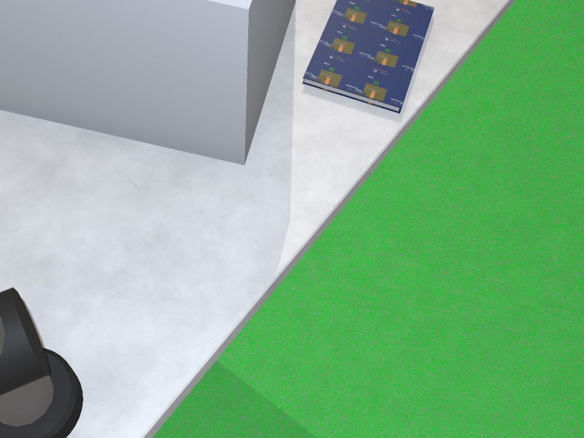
Which is nearest the camera out of the book at pixel <370, 50> and pixel <356, 246>? -> Comparing the book at pixel <370, 50> and pixel <356, 246>, the smaller distance from the camera belongs to the book at pixel <370, 50>.
How far is pixel <350, 0> to the book at pixel <370, 50>? -> As the crow flies, pixel <350, 0> to the book at pixel <370, 50> is 86 mm.
Measure pixel <242, 71> to pixel <578, 136>, straight line. -> In the real scene, pixel <242, 71> and pixel <578, 136> are separated by 1477 mm, point to point.
Where along the depth axis is pixel <350, 0>, counting from the camera? -> Pixel <350, 0> has a depth from the camera of 851 mm.
whether pixel <242, 71> is farther from the viewer than pixel <578, 136>
Answer yes or no. -> no
Pixel <485, 177> and pixel <66, 51>: which one is nearer to the camera? -> For pixel <485, 177> versus pixel <66, 51>, closer to the camera is pixel <66, 51>.
